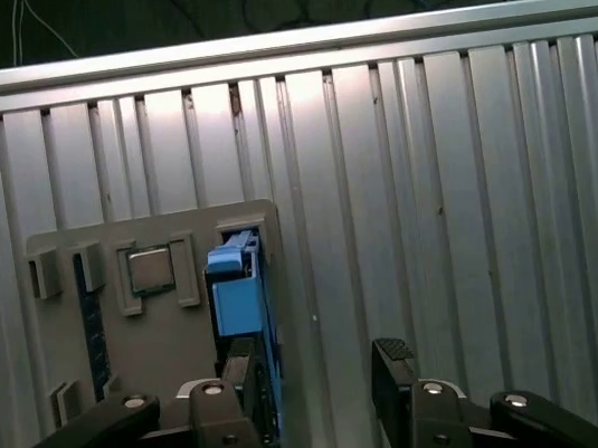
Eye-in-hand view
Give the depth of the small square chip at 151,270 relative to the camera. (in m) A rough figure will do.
0.36

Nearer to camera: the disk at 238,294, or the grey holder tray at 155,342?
disk

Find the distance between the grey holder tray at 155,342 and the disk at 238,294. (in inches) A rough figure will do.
7

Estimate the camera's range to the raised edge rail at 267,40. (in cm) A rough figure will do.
37

